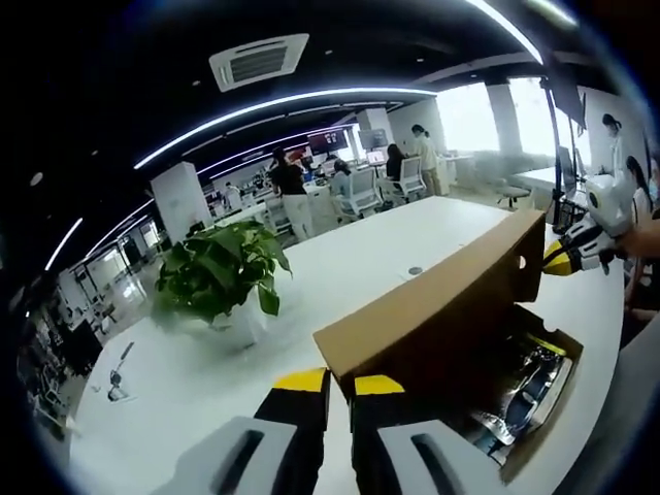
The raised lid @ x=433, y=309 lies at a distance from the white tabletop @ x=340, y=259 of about 26.4 inches.
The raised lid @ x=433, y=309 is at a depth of 4.4 inches.
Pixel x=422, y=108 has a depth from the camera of 163.8 inches.
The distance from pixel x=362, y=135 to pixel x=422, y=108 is 109.2 inches.
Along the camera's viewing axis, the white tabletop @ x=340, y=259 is 30.6 inches out.
